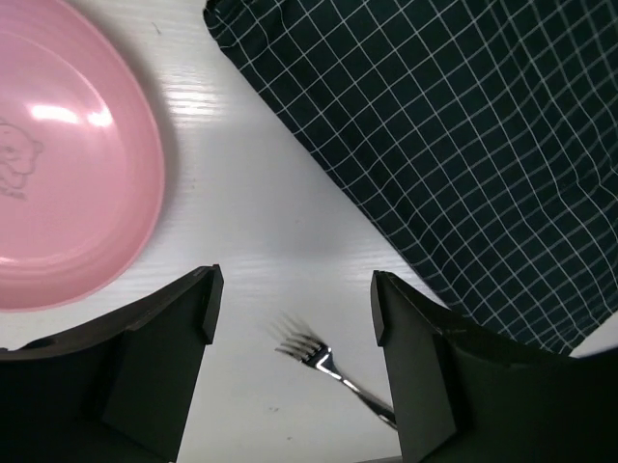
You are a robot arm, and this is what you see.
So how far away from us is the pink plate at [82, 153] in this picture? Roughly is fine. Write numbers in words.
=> twenty-four centimetres
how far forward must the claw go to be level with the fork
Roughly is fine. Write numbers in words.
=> five centimetres
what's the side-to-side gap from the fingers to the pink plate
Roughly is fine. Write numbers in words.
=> left by fourteen centimetres
